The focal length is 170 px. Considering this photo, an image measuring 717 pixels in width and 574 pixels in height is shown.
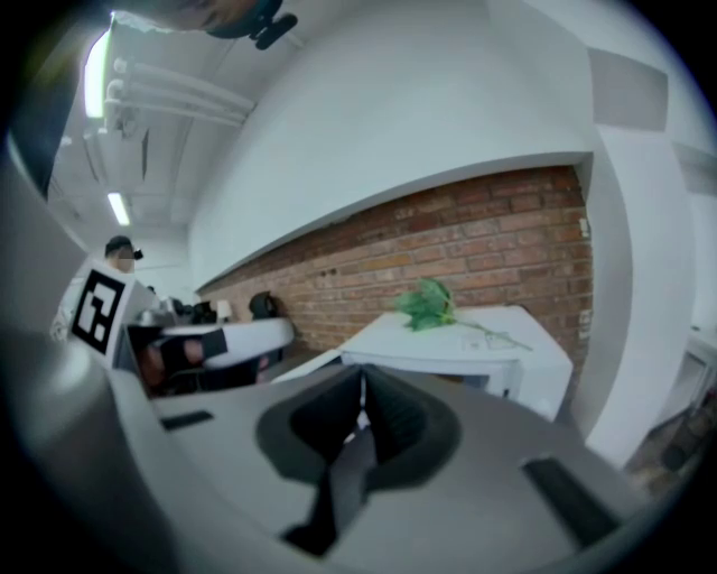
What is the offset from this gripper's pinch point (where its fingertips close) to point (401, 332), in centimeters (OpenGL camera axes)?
(10.5, -6.4, -28.7)

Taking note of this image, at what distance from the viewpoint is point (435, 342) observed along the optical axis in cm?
30.7

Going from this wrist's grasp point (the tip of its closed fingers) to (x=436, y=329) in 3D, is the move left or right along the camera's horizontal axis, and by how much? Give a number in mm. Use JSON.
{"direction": "right", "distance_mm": 180}

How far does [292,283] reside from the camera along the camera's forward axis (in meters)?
1.00

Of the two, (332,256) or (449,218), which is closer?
(449,218)

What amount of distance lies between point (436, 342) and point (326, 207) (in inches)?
23.16

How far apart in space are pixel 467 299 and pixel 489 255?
0.543 ft

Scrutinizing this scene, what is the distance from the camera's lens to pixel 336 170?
0.57m

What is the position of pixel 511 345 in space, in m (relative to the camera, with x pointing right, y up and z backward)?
(0.248, -0.103, -0.216)

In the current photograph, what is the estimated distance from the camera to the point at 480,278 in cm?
49.3

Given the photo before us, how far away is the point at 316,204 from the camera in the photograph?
64.6 cm

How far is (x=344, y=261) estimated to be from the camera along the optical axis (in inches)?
30.34

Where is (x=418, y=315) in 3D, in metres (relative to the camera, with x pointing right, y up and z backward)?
(0.131, -0.073, -0.371)

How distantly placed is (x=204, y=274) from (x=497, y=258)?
10.680ft

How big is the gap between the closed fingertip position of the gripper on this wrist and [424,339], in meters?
0.27

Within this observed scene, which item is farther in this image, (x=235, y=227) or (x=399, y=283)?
(x=235, y=227)

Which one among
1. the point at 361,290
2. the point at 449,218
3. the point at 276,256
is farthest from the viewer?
the point at 276,256

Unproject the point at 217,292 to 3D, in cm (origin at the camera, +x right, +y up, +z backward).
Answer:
(-213.4, -12.4, -208.1)

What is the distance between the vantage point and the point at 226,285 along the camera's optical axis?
1.77 meters

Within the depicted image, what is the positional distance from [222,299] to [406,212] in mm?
2589

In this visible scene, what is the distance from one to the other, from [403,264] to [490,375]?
0.47 meters

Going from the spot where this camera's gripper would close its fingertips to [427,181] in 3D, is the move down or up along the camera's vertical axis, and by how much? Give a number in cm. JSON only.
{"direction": "up", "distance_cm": 36.2}

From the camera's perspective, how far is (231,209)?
1167 mm

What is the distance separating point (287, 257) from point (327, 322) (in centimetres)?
47.8

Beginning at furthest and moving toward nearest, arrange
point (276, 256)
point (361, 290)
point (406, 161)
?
point (276, 256) > point (361, 290) > point (406, 161)

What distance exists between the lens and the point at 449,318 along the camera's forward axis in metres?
0.35

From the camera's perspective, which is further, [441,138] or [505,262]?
[505,262]
